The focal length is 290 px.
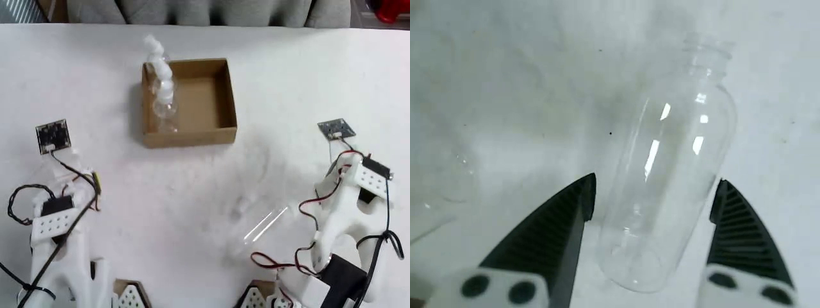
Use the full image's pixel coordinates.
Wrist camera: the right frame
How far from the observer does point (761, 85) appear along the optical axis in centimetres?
14.3

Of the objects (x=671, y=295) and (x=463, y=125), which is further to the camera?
(x=671, y=295)

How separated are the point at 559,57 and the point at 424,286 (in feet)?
0.539

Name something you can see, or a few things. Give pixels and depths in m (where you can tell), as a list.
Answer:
- tabletop (506, 77): 0.134 m
- clear uncapped bottle (669, 193)

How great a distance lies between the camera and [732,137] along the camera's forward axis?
0.151 meters

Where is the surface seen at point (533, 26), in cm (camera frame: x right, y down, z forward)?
(-3.8, -5.6, 12.6)

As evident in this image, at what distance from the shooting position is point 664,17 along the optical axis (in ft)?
0.424

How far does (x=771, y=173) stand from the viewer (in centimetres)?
16.1

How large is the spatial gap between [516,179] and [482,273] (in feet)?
0.265

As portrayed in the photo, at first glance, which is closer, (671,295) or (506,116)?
(506,116)

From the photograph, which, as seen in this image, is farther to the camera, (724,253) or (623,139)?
(623,139)

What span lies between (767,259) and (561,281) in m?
0.062

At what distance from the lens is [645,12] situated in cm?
12.8

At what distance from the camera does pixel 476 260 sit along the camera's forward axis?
6.82 inches

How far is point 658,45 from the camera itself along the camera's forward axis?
5.26 inches

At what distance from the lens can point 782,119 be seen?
0.492ft

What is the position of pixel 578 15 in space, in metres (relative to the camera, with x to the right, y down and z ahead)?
(-0.019, -0.060, 0.127)

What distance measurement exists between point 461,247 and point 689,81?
157 millimetres
